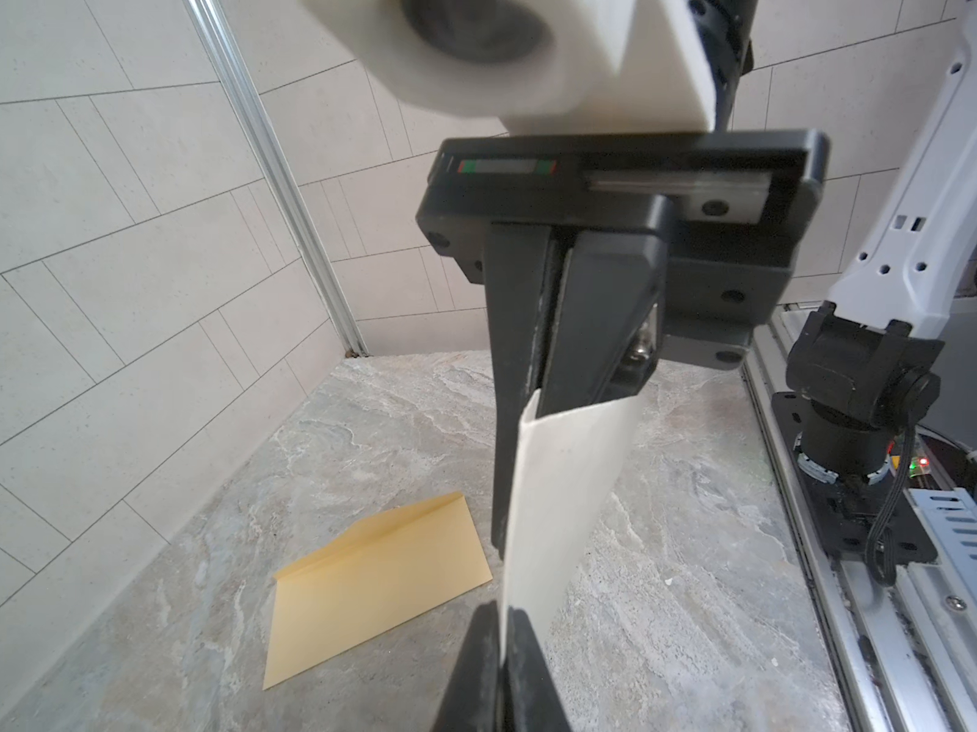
Question: Tell me how far the end effector's fingertips are from the envelope at <406, 557>. Use cm.
Answer: Distance is 37.3 centimetres.

